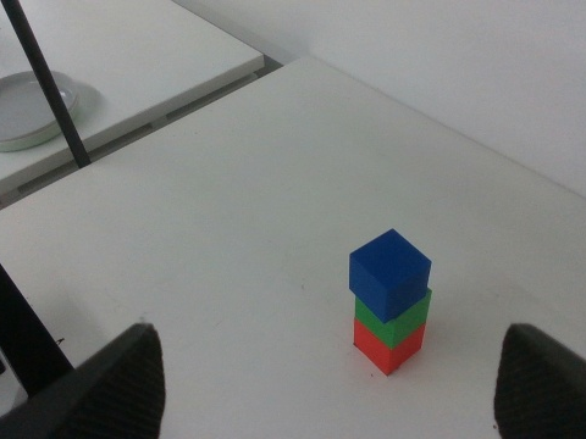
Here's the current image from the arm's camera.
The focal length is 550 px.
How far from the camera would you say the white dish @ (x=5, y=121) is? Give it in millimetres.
It's about 849 mm away.
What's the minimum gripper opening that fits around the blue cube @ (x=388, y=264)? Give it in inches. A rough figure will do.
Close to 3 in.
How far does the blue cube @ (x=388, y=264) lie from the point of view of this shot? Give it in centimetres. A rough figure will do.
I'd say 46 cm.
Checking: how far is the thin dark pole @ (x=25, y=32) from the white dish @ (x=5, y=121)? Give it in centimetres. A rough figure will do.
Around 31 cm, point to point.
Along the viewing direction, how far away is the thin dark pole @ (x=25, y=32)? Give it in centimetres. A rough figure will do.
Around 58 cm.
